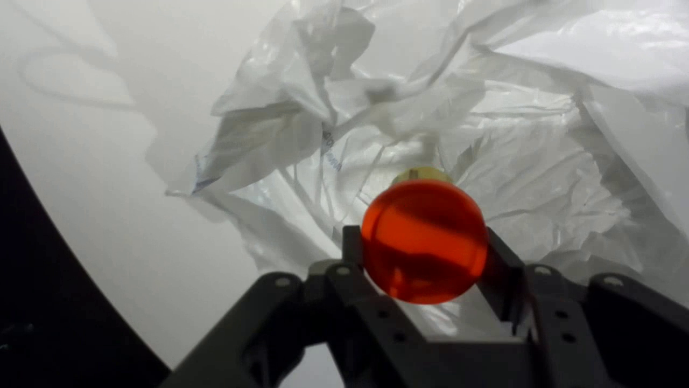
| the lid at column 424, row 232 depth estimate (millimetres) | 149 |
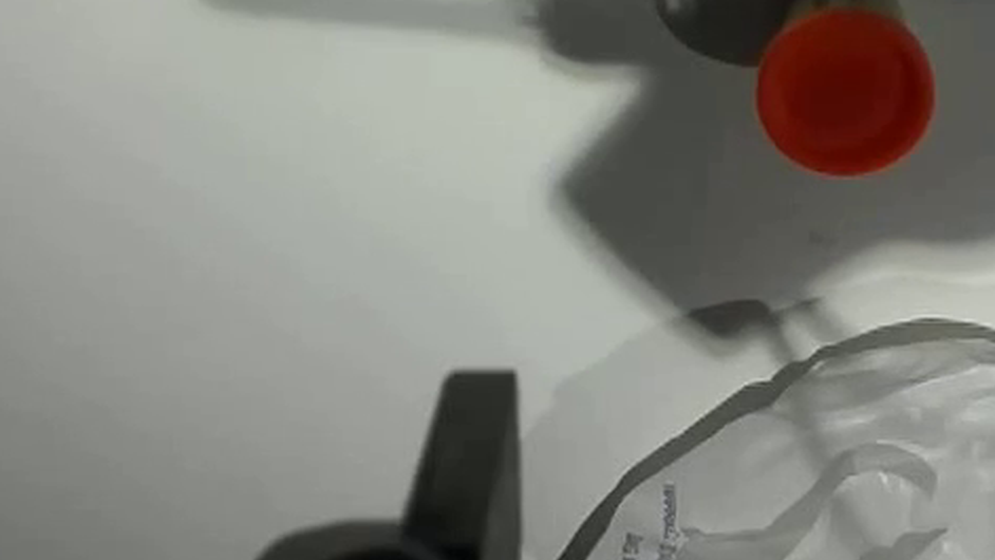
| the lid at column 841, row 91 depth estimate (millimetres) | 453 |
